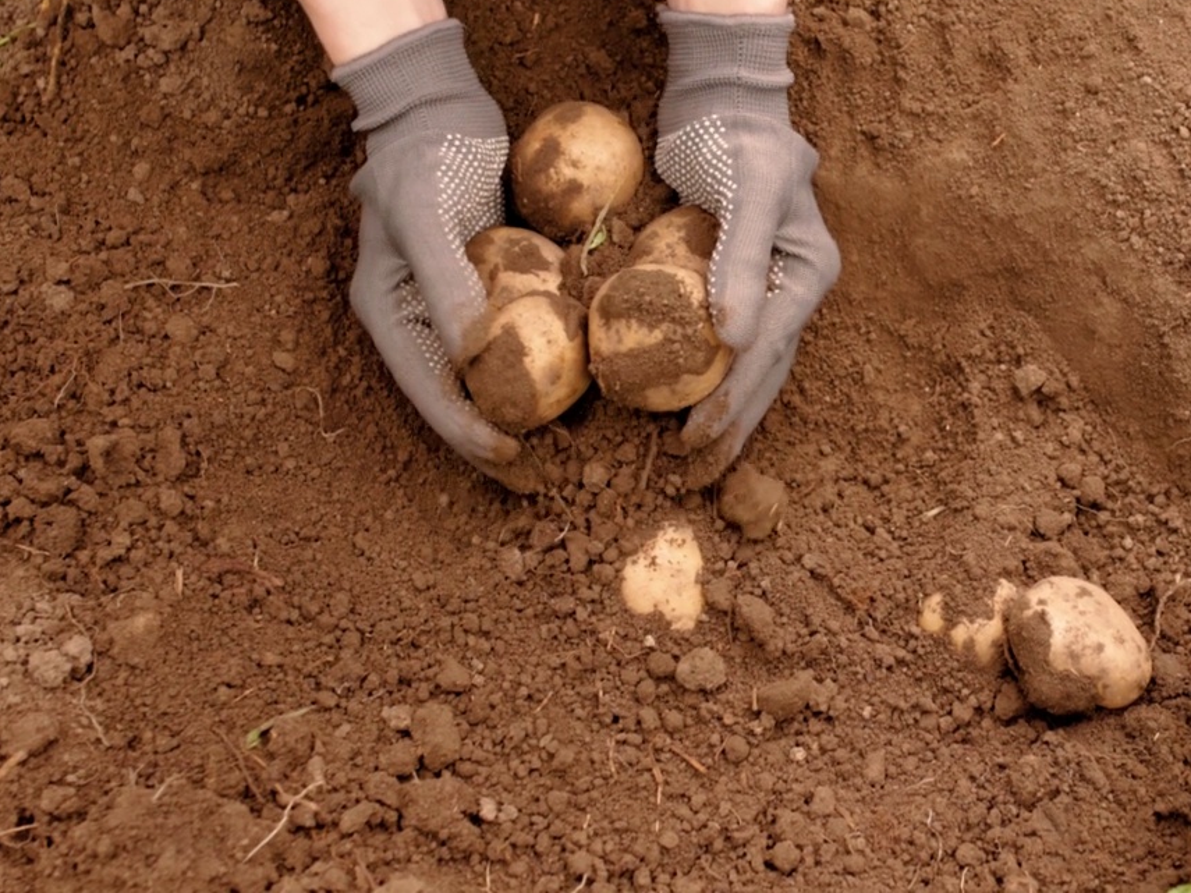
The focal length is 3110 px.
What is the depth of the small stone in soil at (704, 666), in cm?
151.1
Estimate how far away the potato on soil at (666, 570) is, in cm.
153.2
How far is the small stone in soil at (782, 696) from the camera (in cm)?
150.9
